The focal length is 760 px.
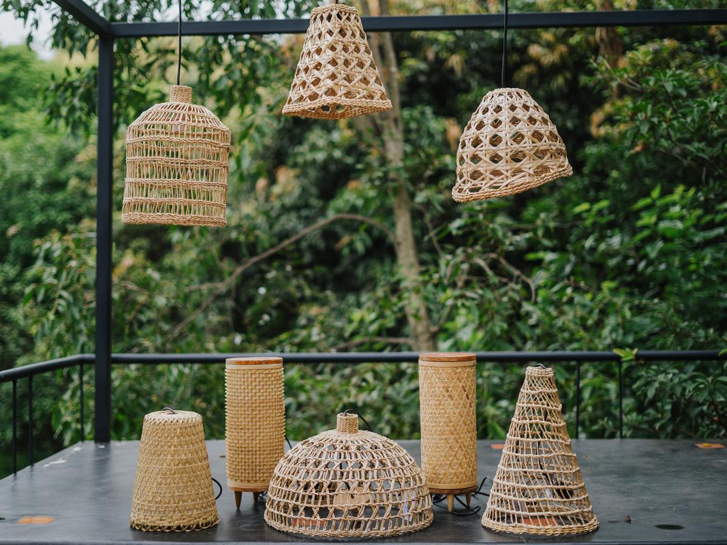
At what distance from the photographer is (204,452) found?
7.71 feet

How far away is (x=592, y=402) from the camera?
4593 mm

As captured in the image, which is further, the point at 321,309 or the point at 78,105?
the point at 321,309

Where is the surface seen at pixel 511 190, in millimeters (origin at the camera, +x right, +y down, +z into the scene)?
(437, -243, 2249)

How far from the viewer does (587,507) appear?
2253 mm

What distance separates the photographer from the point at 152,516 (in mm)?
2256

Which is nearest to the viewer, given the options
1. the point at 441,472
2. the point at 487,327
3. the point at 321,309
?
the point at 441,472

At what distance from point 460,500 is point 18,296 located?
7537mm

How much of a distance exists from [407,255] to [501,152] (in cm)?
362

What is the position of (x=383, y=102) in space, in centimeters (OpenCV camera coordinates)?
(6, -52, 231)

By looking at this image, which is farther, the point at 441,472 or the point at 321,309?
the point at 321,309

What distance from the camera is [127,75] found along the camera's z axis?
4.81 meters

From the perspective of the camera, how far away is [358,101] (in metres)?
2.25

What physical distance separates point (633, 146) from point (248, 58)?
2390mm

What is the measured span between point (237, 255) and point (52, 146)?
3.16 meters

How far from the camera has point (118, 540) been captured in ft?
7.11

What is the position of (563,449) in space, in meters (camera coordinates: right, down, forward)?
(0.60, 0.53, 2.29)

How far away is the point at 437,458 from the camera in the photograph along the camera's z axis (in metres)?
2.43

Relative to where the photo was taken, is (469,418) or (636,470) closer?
(469,418)

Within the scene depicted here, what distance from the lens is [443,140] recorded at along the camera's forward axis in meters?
6.56

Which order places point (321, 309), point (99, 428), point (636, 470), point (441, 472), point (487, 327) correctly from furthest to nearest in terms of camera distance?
point (321, 309)
point (487, 327)
point (99, 428)
point (636, 470)
point (441, 472)

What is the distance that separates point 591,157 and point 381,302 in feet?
7.06

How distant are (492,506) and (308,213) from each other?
5.25 metres
